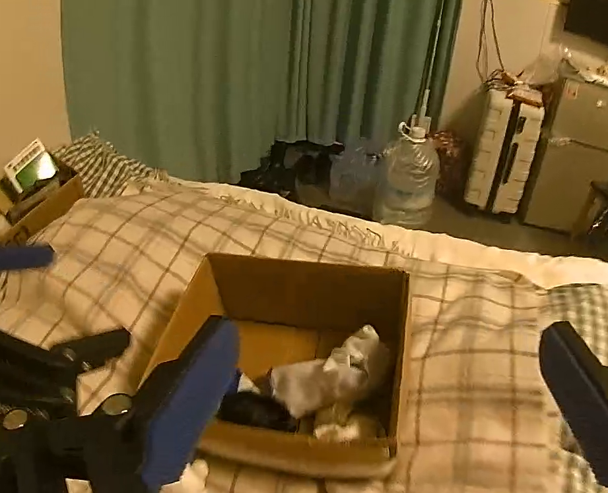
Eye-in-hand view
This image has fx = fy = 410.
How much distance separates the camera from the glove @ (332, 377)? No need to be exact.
Close to 14 inches.
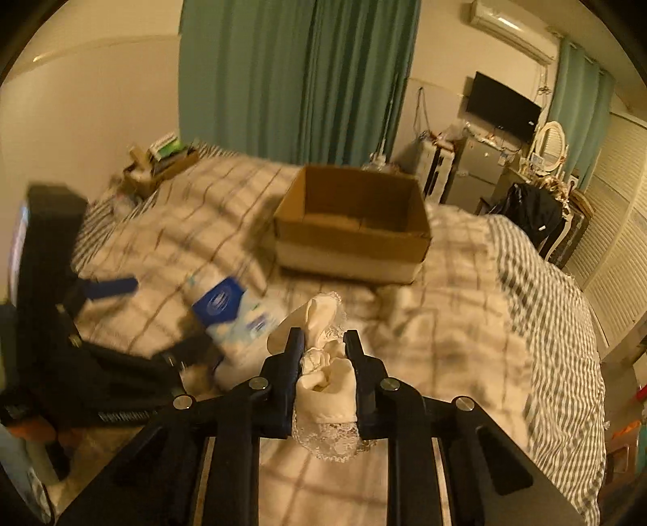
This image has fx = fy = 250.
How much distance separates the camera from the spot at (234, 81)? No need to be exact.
Close to 40 inches.
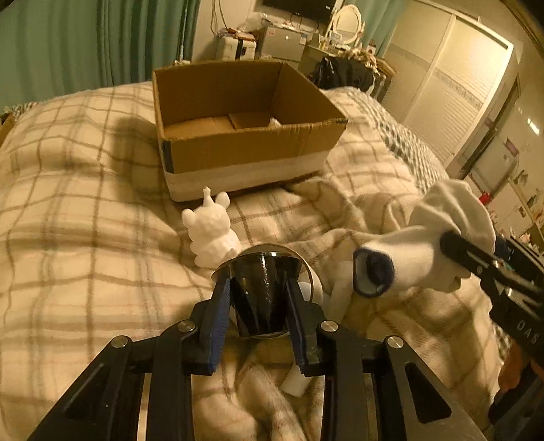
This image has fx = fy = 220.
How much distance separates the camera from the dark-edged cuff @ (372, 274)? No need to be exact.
Close to 5 inches.
